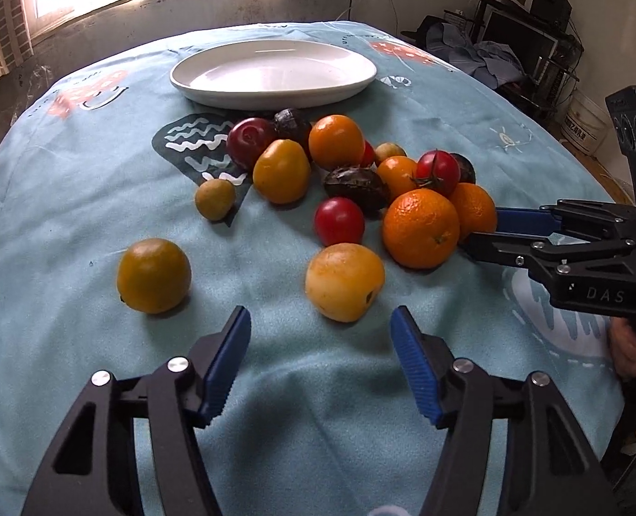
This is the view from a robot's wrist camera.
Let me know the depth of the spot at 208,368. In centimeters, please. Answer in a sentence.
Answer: That's 7.5 cm.
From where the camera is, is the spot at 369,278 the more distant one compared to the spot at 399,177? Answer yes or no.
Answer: No
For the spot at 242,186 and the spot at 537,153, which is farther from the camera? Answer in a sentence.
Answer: The more distant is the spot at 537,153.
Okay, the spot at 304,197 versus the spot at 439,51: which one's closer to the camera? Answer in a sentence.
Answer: I'd say the spot at 304,197.
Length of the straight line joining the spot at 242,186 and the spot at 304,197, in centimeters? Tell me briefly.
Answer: approx 4.6 cm
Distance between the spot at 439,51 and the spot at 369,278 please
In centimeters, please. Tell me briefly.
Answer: About 124.3 cm.
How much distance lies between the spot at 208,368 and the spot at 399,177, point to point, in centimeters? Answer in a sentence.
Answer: I'd say 15.7 cm.
